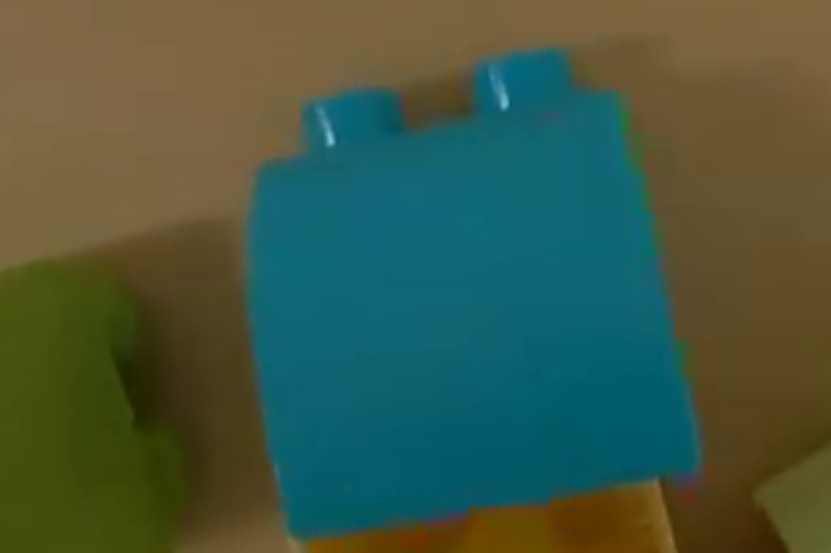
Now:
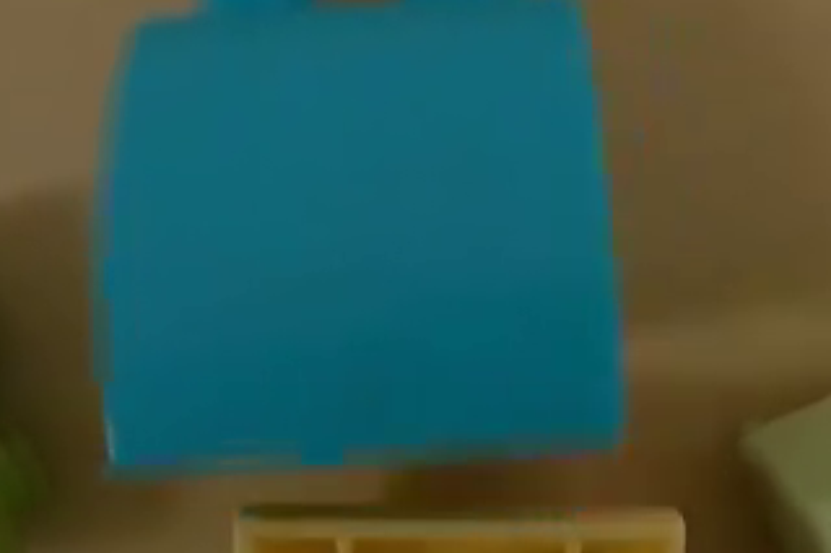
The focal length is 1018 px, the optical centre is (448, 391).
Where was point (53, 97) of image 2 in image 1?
[194, 161]
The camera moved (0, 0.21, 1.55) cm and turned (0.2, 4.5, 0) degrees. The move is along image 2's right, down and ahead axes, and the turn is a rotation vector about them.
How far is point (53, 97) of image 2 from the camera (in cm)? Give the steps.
Same point in image 1: (194, 161)
Lens distortion: small
Without the rotation = (194, 161) rotated by (-0.2, -4.5, 0) degrees = (107, 159)
Disparity in y = 159 - 97 = 62 px
Pixels from centre = 159 - 391 = -232 px
Depth = (focal length * move down - pixels from centre * move ahead) / disparity = (1018 * 0.21 - (-232) * 1.55) / 62 = (213.78 - (-359.6)) / 62 = 573.38 / 62 = 9.2 cm
